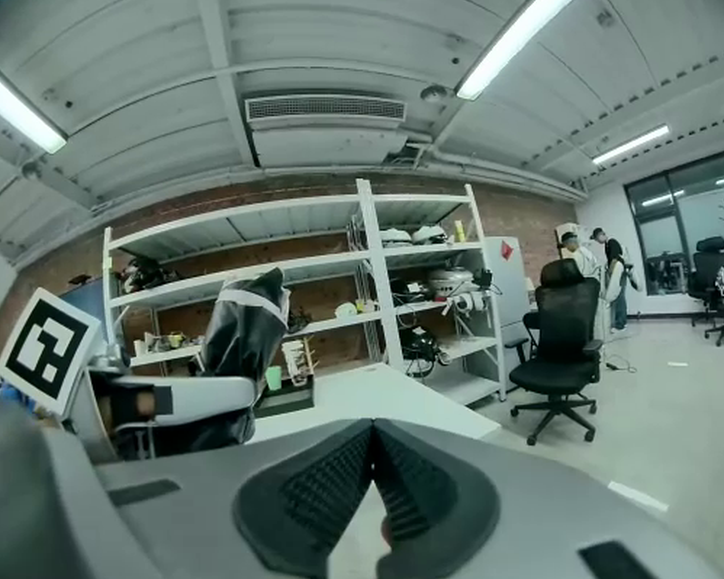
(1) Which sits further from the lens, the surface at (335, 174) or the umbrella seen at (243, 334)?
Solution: surface at (335, 174)
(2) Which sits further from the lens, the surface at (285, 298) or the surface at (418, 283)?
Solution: surface at (418, 283)
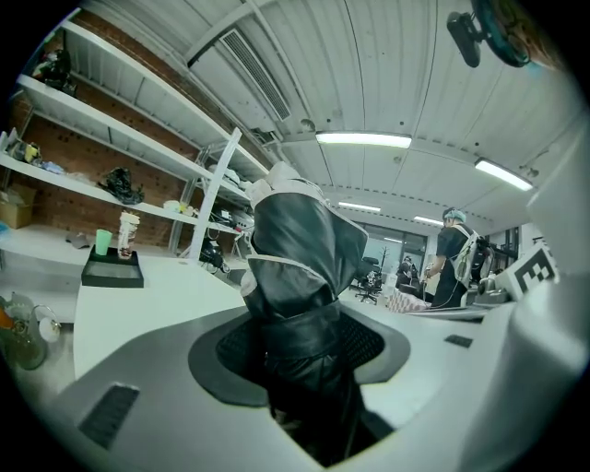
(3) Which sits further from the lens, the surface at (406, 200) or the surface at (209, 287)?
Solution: surface at (406, 200)
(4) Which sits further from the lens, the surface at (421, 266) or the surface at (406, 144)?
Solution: surface at (421, 266)
